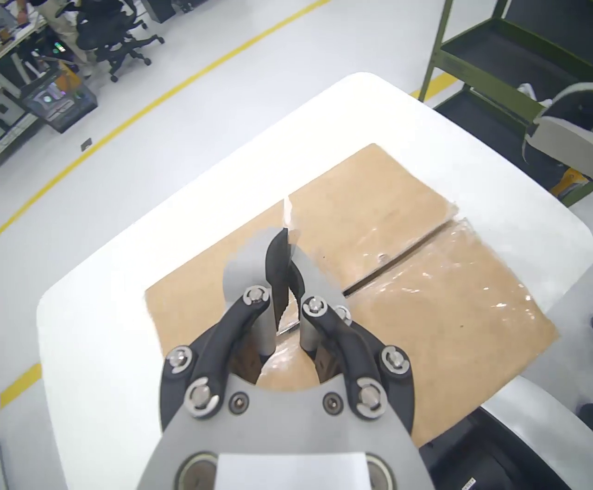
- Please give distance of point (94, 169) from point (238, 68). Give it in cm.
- 136 cm.
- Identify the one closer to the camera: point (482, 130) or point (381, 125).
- Point (381, 125).
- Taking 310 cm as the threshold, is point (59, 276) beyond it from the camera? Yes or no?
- No.
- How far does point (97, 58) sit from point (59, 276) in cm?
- 212 cm.
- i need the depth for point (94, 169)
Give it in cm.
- 161 cm.
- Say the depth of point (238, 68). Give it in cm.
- 170 cm.
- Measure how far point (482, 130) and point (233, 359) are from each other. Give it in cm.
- 136 cm.
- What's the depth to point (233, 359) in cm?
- 8 cm.
